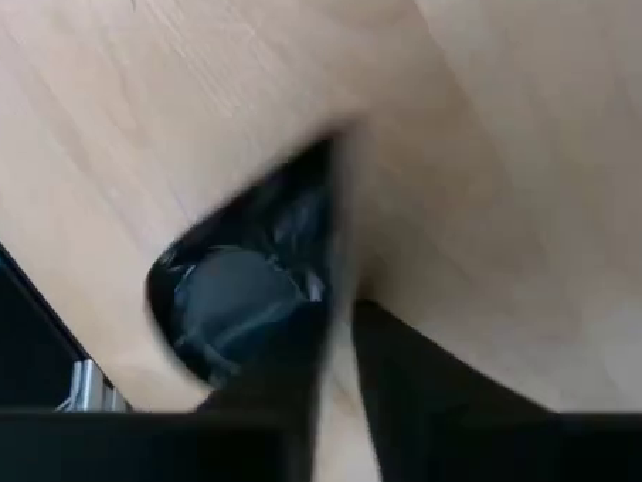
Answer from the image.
[INFO] distant one of point (612,253), point (169,185): Point (169,185).
[INFO] depth reading for point (145,173): 11.5cm.
[INFO] 3D distance between point (566,202) and point (308,82): 4.7cm.
[INFO] proximity winner point (3,91) vs point (359,145): Point (359,145).
[INFO] point (612,253) → point (359,145) length: 4.4cm.
[INFO] viewer distance to point (566,202): 7.3cm.
[INFO] sensor-to-point (308,82) distance: 8.3cm.
